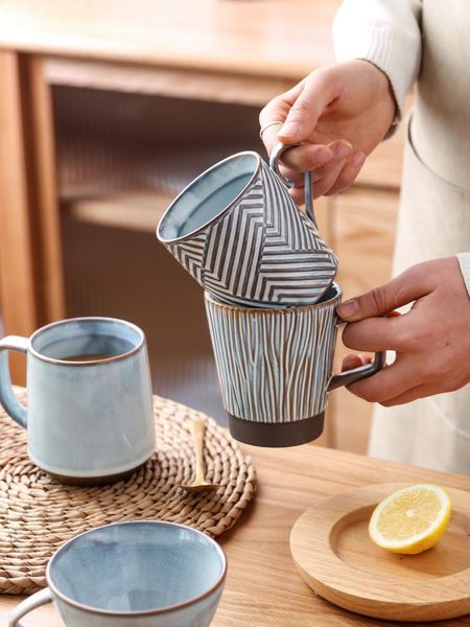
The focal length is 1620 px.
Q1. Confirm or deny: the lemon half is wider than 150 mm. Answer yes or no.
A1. No

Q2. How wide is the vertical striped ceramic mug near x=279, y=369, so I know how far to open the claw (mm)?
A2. Approximately 90 mm

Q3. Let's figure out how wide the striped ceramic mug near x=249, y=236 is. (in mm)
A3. Approximately 107 mm

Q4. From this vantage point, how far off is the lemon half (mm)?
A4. Approximately 1121 mm

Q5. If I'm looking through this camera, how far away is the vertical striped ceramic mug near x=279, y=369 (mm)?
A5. Approximately 1083 mm

